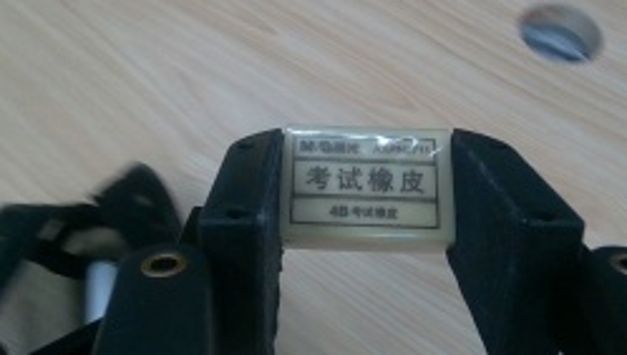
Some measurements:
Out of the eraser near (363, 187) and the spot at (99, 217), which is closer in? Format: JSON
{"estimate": "eraser near (363, 187)"}
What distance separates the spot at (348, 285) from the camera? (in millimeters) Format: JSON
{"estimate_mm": 256}
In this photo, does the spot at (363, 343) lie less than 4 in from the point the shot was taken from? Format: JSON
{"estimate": false}
